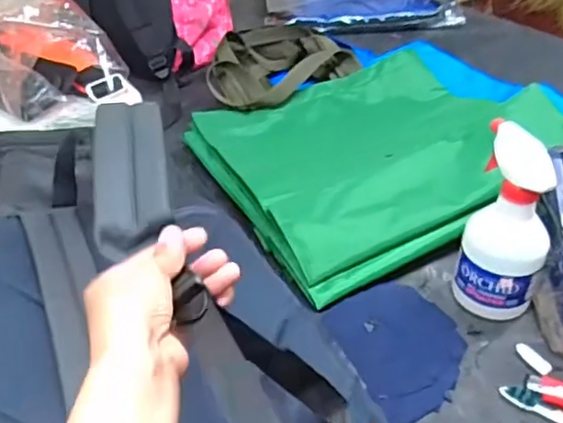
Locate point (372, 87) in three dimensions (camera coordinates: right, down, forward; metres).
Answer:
(0.138, -0.188, 0.928)

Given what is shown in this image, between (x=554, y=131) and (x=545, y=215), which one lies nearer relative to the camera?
(x=545, y=215)

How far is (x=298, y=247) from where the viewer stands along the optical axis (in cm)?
63.8

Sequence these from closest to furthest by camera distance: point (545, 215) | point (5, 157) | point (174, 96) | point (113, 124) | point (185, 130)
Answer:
point (113, 124)
point (545, 215)
point (5, 157)
point (185, 130)
point (174, 96)

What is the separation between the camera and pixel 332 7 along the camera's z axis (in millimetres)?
1201

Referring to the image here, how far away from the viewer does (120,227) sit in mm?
420

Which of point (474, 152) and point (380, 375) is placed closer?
point (380, 375)

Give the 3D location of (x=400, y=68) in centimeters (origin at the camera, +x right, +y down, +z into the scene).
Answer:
(18.6, -22.3, 95.2)

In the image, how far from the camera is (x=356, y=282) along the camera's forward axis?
0.63 meters

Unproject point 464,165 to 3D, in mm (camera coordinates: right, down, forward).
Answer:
(208, -53, 697)

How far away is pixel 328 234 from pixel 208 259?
0.927ft

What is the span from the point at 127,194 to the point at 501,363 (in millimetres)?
385

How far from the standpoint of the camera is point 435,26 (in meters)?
1.19

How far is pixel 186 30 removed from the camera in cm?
100.5

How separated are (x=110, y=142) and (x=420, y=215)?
1.133 feet

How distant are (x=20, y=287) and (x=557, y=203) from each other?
528mm

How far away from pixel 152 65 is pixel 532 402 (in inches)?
28.53

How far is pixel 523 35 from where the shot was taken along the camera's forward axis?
3.809ft

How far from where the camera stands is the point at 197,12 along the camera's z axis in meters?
1.02

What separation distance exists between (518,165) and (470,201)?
10.4 cm

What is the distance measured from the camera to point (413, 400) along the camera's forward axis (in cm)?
55.2

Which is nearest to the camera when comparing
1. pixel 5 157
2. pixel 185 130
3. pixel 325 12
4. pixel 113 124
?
pixel 113 124
